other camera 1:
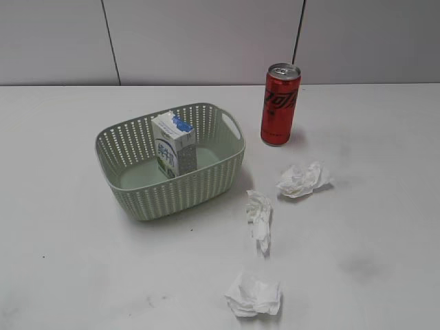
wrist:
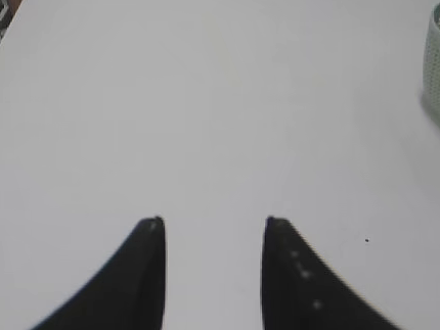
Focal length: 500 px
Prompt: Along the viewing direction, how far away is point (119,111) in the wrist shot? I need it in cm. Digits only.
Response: 48.1

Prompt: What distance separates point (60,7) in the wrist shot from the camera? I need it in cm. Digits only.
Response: 59.6

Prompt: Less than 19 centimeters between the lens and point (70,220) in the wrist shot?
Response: no

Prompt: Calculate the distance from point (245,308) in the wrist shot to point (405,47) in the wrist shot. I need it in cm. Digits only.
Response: 31.2

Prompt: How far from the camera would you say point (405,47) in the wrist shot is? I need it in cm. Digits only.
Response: 50.8

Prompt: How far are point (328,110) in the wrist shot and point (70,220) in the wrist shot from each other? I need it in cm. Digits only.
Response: 24.7

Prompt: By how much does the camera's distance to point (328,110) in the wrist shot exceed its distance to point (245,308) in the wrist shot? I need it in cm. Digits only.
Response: 10.4

